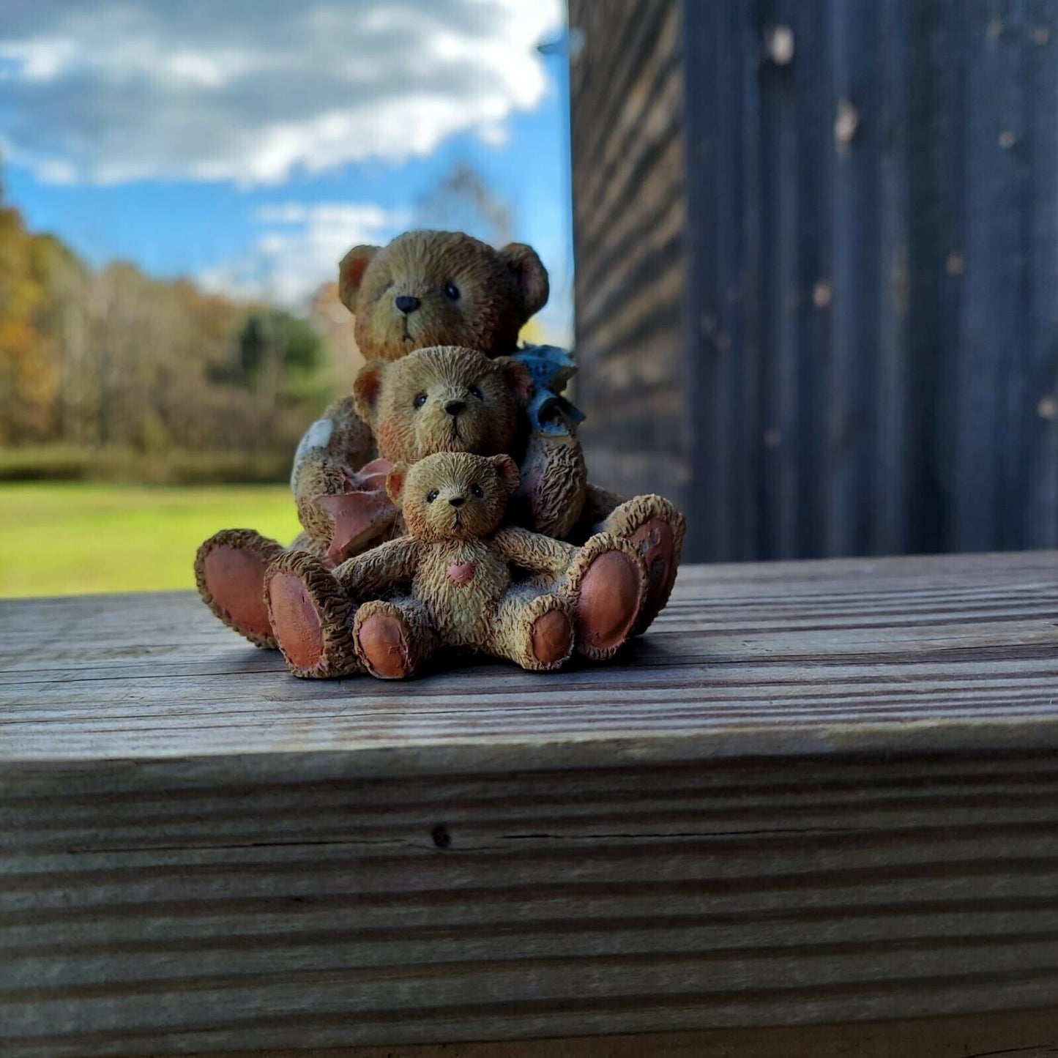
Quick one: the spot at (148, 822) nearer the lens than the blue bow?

Yes

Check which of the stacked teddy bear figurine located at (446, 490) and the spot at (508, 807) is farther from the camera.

The stacked teddy bear figurine located at (446, 490)

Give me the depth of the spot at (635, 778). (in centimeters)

18.7 cm

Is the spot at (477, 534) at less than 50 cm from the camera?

Yes

